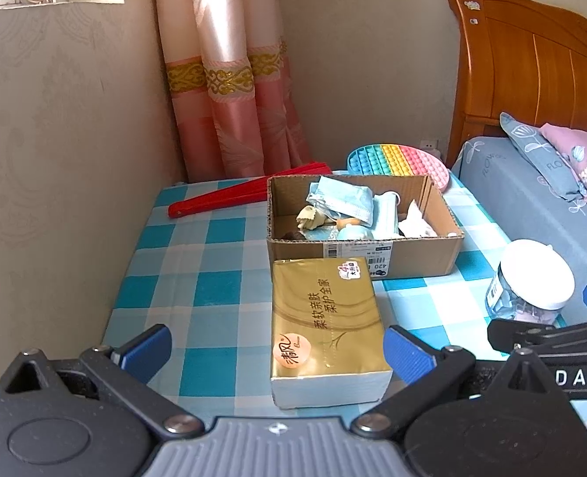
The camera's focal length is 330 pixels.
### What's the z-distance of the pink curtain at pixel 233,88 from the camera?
approx. 0.537 m

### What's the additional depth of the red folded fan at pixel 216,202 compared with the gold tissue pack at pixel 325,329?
approx. 0.253 m

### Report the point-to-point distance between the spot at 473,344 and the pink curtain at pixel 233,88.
approx. 0.542 m

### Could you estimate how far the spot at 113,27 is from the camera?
approx. 0.353 m

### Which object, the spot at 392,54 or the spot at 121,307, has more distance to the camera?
the spot at 392,54

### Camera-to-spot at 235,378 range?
approx. 0.291 m

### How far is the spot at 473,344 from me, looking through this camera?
approx. 0.301 m

